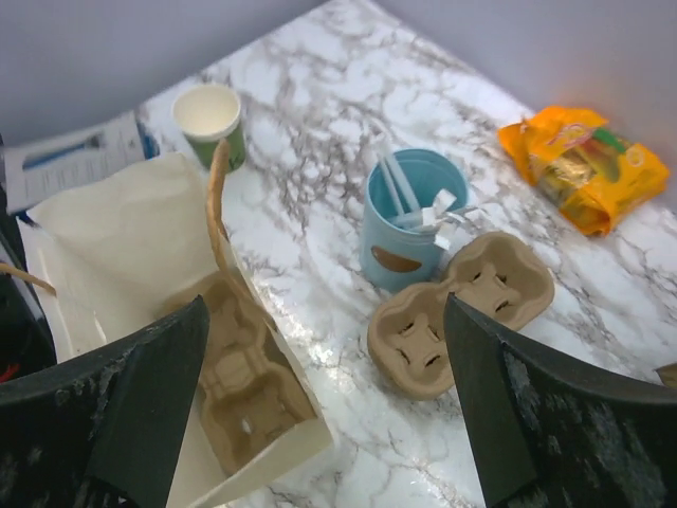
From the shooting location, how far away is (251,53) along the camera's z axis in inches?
28.78

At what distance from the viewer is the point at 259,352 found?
436 mm

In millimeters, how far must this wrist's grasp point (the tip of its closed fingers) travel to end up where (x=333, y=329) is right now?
372

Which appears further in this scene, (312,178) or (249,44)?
(249,44)

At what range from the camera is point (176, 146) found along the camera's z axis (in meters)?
0.639

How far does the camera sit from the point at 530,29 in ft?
1.973

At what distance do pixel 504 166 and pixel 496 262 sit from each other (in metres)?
0.201

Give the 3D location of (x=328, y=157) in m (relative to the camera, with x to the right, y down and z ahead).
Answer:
(-0.020, -0.150, 0.630)

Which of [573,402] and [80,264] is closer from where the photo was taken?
[573,402]

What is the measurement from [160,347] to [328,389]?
396 mm

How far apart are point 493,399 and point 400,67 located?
2.350ft

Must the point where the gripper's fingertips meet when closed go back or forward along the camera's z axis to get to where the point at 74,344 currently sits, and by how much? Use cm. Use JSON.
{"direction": "forward", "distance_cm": 10.4}

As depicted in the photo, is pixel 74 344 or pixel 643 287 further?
pixel 643 287

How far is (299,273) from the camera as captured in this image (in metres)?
0.546

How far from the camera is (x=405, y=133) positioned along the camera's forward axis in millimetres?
651

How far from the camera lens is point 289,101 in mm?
681

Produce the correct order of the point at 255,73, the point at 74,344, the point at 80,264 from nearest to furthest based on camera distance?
the point at 74,344 < the point at 80,264 < the point at 255,73

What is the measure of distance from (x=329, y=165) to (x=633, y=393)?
58.4 centimetres

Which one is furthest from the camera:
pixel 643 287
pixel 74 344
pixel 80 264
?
pixel 643 287

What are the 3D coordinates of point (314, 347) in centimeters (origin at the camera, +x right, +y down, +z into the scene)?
(-3.2, 11.1, 50.4)

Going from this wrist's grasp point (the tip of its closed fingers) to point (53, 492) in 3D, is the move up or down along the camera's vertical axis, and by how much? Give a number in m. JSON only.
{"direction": "down", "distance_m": 0.021}

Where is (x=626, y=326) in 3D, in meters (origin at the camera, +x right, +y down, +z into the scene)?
(0.359, 0.088, 0.516)

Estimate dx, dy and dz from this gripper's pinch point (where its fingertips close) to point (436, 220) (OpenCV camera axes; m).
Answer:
(0.086, -0.050, 0.201)

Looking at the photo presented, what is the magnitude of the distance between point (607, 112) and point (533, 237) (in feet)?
0.709

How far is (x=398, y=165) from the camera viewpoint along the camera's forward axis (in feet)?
1.471

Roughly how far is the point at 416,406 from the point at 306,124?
446 millimetres

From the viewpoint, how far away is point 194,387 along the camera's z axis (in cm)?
13.4
